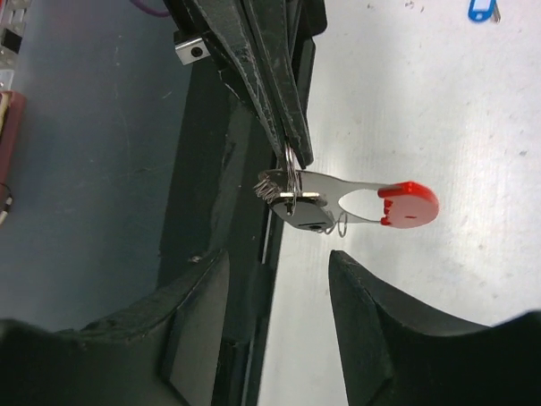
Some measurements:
In the image, the sideways direction toward the red grip at (412, 205) for the gripper is right.
Vertical direction of the red grip at (412, 205) from the blue-tagged key at (481, 13) in the frame: down
Pushing the red grip at (412, 205) to the blue-tagged key at (481, 13) moves it, in depth from the camera, farther
With respect to the fingertips, the blue-tagged key at (481, 13) shows up on the right side of the frame.
